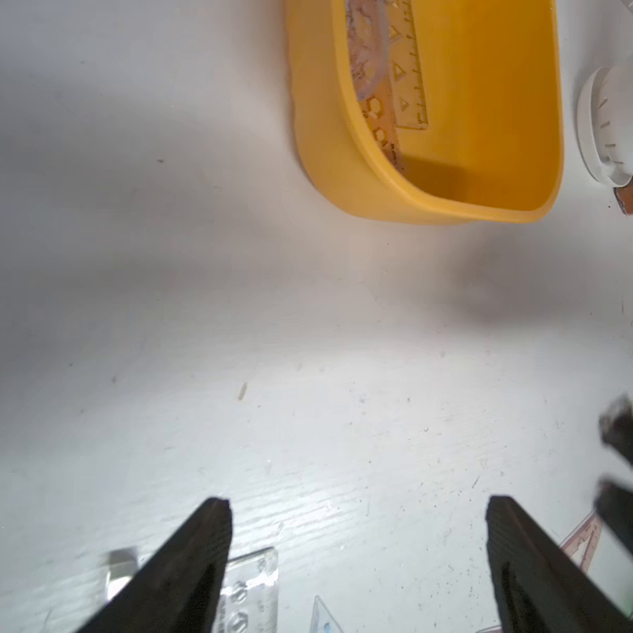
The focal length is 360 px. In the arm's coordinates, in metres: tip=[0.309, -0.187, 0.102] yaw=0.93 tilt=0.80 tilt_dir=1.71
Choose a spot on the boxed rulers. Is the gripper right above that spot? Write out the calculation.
Boxed rulers: at (385, 83)
Going straight down, the gripper lands at: (247, 433)
Offset right in the picture ~ 0.081 m
Offset up in the picture ~ 0.190 m
Picture right, in the arm's axes = (cos(yaw), sin(yaw)) = (cos(0.93), sin(0.93)) = (0.598, 0.802)
Picture up, in the arm's axes = (-sin(yaw), cos(yaw)) = (-0.802, 0.598)
Move = offset right * picture right + offset up * picture up = 0.081 * (0.598, 0.802) + 0.190 * (-0.802, 0.598) = (-0.104, 0.179) m
Goal = tip + move = (0.309, -0.187) + (-0.104, 0.179) = (0.205, -0.008) m
Distance to move = sqrt((-0.104)**2 + 0.179**2) = 0.207 m
Lined up (within 0.02 m)? 0.207 >= 0.02, so no
